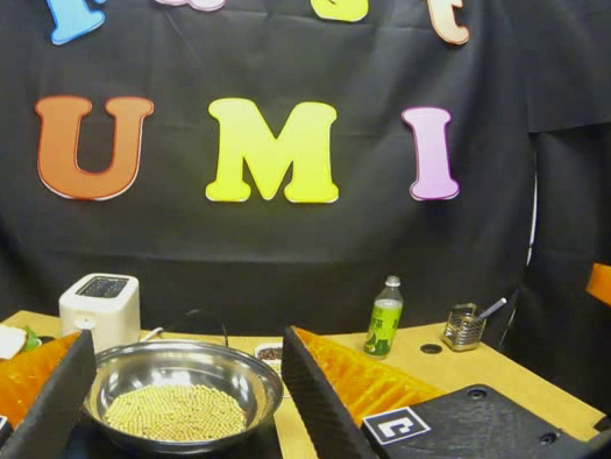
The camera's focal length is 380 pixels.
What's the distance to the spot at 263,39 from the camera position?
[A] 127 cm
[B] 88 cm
B
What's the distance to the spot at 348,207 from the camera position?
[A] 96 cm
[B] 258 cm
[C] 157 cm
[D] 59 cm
A
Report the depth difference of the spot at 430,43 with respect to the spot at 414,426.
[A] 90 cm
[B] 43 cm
A
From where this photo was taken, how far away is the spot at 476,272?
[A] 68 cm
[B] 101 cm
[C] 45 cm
B
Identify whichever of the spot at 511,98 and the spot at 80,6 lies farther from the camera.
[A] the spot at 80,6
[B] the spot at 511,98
B
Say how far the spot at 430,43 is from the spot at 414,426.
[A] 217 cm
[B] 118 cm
B
